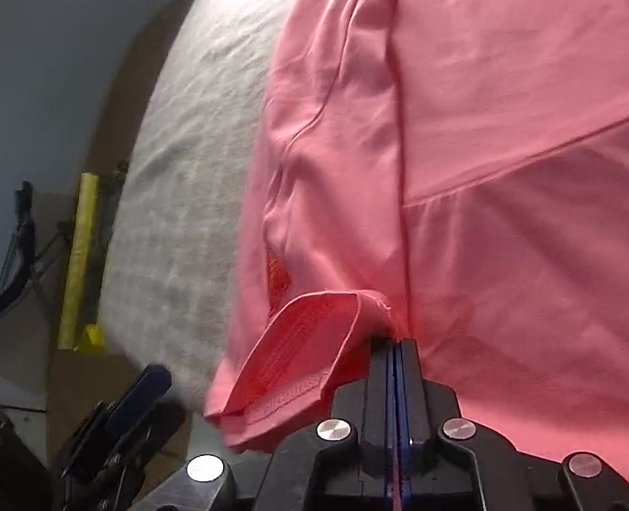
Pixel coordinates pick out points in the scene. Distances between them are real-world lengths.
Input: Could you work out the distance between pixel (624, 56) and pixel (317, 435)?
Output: 156 millimeters
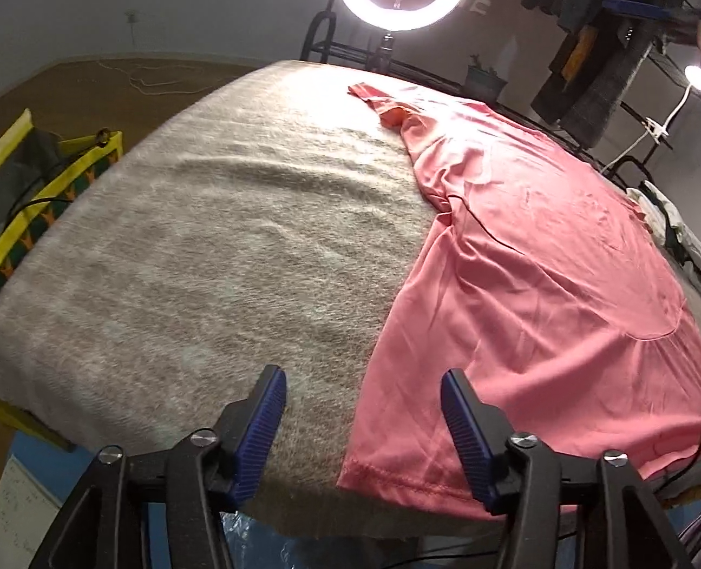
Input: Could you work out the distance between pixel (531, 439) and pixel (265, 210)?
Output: 188 millimeters
